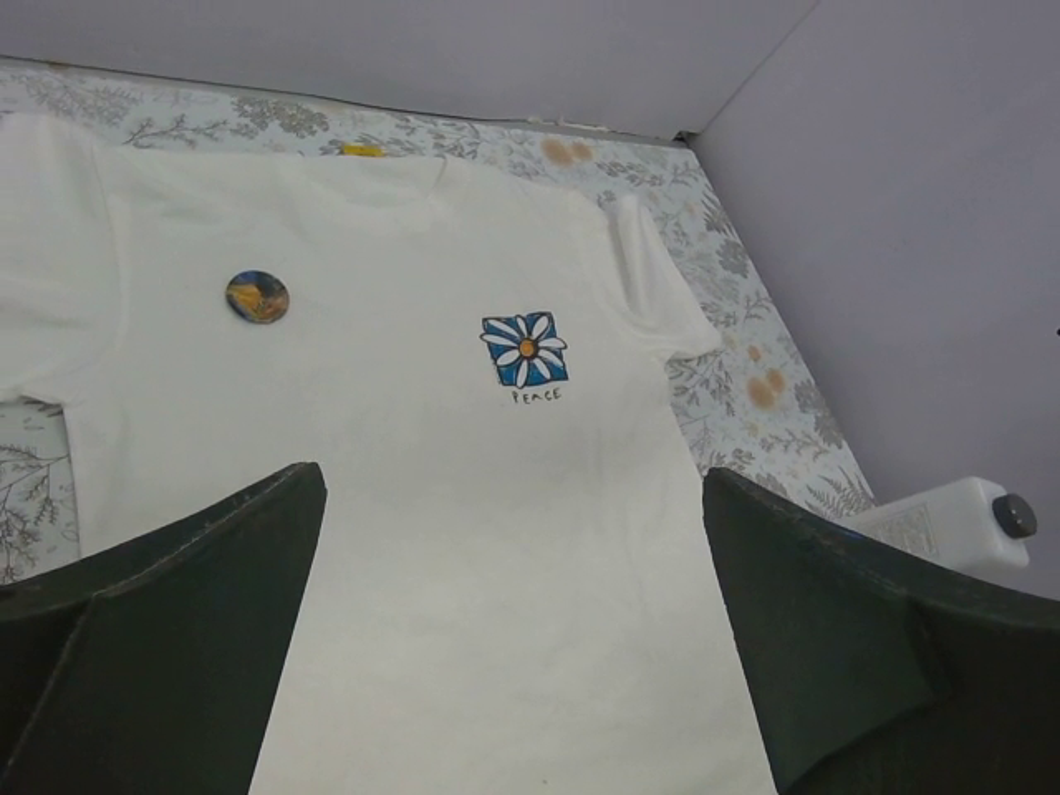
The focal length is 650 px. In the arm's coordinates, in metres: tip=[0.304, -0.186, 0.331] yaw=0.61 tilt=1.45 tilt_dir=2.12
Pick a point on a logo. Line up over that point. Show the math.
Logo: at (524, 343)
Going straight down, the gripper lands at: (262, 676)
Error right in the image: about 0.164 m
Error up in the image: about 0.293 m
Image right, in the arm's axes = (cos(yaw), sin(yaw)) = (cos(0.61), sin(0.61)) = (0.820, 0.573)
Image up, in the arm's axes = (-sin(yaw), cos(yaw)) = (-0.573, 0.820)
Move = error right * image right + error up * image up = 0.164 * (0.820, 0.573) + 0.293 * (-0.573, 0.820) = (-0.033, 0.334) m
New position = tip + move = (0.304, -0.186) + (-0.033, 0.334) = (0.271, 0.148) m
Length of the move = sqrt((-0.033)^2 + 0.334^2) = 0.336 m
Lined up to begin with (within 0.02 m)? 0.336 >= 0.02, so no
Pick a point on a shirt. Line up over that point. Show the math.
Shirt: at (514, 630)
Going straight down, the gripper lands at: (262, 676)
Error right in the image: about 0.164 m
Error up in the image: about 0.046 m
Image right, in the arm's axes = (cos(yaw), sin(yaw)) = (cos(0.61), sin(0.61)) = (0.820, 0.573)
Image up, in the arm's axes = (-sin(yaw), cos(yaw)) = (-0.573, 0.820)
Move = error right * image right + error up * image up = 0.164 * (0.820, 0.573) + 0.046 * (-0.573, 0.820) = (0.108, 0.132) m
New position = tip + move = (0.304, -0.186) + (0.108, 0.132) = (0.412, -0.054) m
Length of the move = sqrt(0.108^2 + 0.132^2) = 0.171 m
Lined up to begin with (within 0.02 m)? 0.171 >= 0.02, so no
